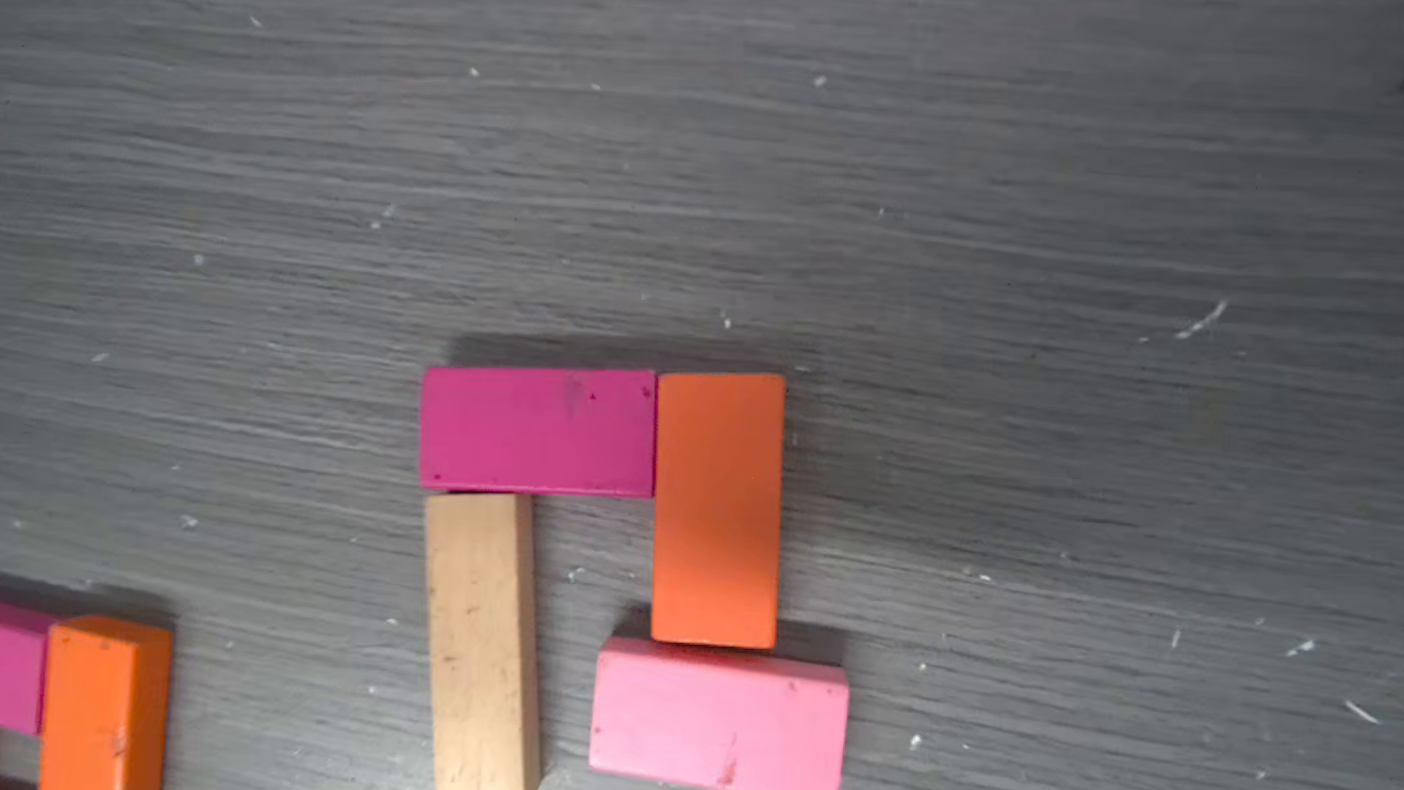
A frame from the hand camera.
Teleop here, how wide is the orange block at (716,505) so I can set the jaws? 2.9 cm
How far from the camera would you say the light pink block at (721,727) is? 16.4 cm
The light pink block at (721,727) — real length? 6.0 cm
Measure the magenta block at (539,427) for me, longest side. 6.0 cm
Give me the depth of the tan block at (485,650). 17.3 cm
